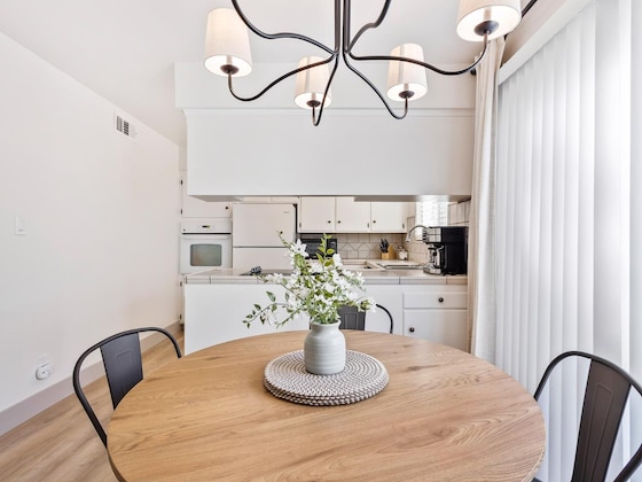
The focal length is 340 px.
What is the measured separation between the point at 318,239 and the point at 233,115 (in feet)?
7.66

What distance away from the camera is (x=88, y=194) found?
2.92 metres

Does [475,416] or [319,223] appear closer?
[475,416]

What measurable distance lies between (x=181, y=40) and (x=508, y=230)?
91.6 inches

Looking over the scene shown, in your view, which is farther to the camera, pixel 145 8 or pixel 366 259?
pixel 366 259

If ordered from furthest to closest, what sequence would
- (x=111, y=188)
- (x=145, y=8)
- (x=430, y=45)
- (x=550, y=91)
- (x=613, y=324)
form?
(x=111, y=188), (x=430, y=45), (x=145, y=8), (x=550, y=91), (x=613, y=324)

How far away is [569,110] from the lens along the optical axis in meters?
1.44

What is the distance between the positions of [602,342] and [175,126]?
12.8ft

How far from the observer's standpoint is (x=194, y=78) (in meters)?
2.53

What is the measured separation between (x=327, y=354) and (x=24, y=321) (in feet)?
7.70

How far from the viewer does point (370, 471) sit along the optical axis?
65cm

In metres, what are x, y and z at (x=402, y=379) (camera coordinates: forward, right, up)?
(1.07, 0.26, -0.43)

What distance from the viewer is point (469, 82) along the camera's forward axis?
250cm

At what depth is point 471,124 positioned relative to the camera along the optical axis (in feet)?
8.40

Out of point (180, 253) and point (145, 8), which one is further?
point (180, 253)

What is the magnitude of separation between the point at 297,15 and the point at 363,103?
30.9 inches

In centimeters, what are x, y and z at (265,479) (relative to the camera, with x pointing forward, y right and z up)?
(63, -10, -43)

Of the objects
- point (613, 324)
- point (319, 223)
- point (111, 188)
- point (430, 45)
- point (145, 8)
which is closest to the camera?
point (613, 324)

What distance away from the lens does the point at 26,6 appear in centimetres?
192

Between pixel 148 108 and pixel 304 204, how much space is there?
1.99 m

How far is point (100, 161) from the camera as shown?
9.96 feet

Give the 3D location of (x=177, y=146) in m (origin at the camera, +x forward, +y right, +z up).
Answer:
(4.36, -1.78, 1.18)

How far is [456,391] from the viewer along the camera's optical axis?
38.5 inches
